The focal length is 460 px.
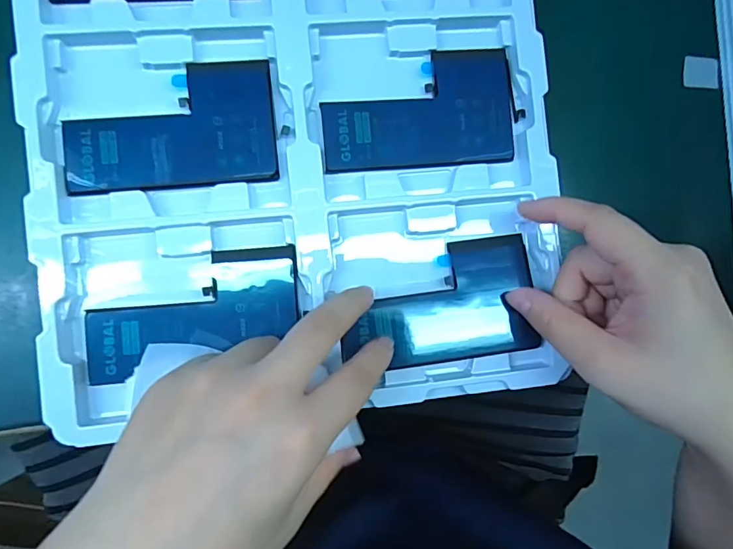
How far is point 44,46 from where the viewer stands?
0.237 m

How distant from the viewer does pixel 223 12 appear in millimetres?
249

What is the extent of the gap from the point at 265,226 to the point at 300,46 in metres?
0.099

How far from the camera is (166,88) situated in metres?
0.247

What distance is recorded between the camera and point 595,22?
38.7 centimetres

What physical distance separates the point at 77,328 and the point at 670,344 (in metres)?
0.283

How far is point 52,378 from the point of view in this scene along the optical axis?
23.1 cm

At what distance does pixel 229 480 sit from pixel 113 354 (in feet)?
0.375

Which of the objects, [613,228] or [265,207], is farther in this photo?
[265,207]

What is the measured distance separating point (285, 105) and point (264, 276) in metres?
0.095

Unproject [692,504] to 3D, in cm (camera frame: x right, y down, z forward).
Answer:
(17.3, 12.2, 24.3)

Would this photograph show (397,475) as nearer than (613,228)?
No

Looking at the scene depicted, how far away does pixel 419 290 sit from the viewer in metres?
0.261

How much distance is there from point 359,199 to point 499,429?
0.846 ft

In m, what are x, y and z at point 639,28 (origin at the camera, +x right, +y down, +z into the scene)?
(0.213, -0.192, 0.358)

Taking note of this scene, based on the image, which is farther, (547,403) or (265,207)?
(547,403)

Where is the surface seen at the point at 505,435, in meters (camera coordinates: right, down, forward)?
(0.121, 0.140, 0.399)

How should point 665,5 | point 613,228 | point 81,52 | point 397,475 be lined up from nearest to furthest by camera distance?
point 613,228, point 81,52, point 397,475, point 665,5

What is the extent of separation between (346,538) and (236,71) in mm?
247

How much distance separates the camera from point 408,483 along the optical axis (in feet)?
0.938

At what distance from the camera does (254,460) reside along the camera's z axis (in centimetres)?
17.0

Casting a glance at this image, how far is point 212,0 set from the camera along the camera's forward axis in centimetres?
25.0

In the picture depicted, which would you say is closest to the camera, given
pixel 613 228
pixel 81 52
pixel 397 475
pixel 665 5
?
pixel 613 228
